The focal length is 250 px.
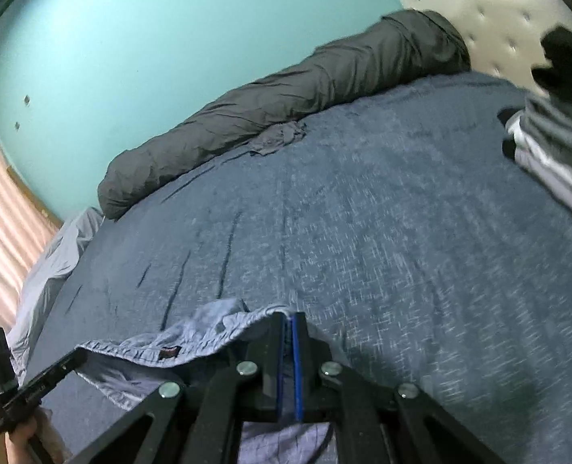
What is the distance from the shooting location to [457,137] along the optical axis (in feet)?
1.274

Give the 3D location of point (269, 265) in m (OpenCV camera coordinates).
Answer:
(-0.025, 0.051, 0.381)

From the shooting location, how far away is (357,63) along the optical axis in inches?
26.32

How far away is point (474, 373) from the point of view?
0.143 meters

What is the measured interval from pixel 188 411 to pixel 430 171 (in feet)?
1.439

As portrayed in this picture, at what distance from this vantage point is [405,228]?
30.5 cm

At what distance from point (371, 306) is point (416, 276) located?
0.204 ft

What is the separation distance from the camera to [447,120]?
1.465 feet

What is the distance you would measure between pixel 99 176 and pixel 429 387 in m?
1.688

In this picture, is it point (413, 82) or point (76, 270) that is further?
point (76, 270)

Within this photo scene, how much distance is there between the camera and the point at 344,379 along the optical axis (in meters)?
0.069

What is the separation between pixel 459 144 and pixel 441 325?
0.364 meters

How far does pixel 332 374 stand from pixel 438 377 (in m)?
0.168

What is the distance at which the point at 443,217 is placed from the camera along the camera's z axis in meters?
0.285

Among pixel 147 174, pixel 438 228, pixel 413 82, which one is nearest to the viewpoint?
pixel 438 228

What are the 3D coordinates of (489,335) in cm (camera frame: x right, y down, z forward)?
(18.9, 8.9, 15.8)

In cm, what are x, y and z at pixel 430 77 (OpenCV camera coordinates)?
(48.2, -54.2, 62.4)

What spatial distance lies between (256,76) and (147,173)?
627 millimetres

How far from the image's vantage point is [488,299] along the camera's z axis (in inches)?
7.17

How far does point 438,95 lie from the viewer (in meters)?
0.545

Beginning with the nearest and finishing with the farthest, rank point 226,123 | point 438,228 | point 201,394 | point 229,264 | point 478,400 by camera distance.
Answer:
1. point 201,394
2. point 478,400
3. point 438,228
4. point 229,264
5. point 226,123

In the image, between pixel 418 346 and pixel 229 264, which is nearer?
pixel 418 346
